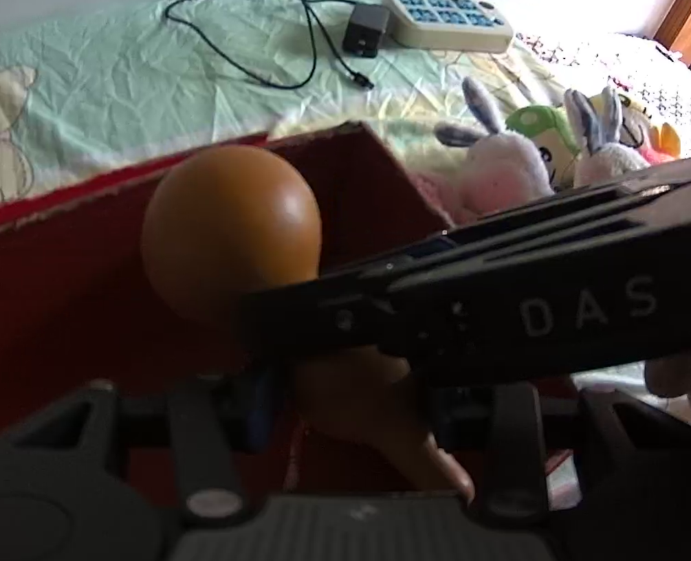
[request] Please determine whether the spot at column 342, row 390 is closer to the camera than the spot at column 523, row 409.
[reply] No
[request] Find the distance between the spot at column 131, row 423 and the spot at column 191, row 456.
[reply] Approximately 25 millimeters
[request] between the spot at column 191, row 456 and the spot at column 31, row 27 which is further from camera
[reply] The spot at column 31, row 27
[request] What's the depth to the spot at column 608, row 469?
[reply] Approximately 71 millimeters
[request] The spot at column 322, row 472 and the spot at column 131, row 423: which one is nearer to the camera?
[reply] The spot at column 131, row 423
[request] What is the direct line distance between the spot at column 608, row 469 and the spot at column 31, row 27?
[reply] Approximately 671 millimeters
